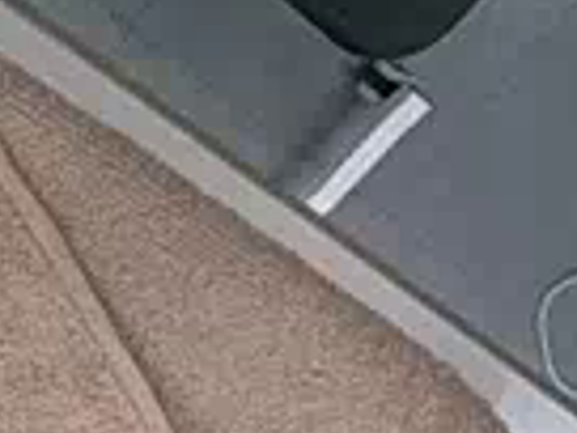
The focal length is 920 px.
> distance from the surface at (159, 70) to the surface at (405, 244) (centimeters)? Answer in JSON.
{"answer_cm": 41.3}
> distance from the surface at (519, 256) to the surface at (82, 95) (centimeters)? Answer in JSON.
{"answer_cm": 114.3}
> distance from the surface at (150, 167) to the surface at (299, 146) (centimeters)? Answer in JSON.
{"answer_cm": 93.3}
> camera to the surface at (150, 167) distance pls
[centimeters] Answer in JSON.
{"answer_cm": 23.7}
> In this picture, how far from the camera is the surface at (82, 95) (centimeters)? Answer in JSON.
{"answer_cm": 23.1}
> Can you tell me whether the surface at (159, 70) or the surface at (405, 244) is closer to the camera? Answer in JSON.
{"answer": "surface at (159, 70)"}
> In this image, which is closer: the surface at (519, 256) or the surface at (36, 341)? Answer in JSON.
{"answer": "surface at (36, 341)"}
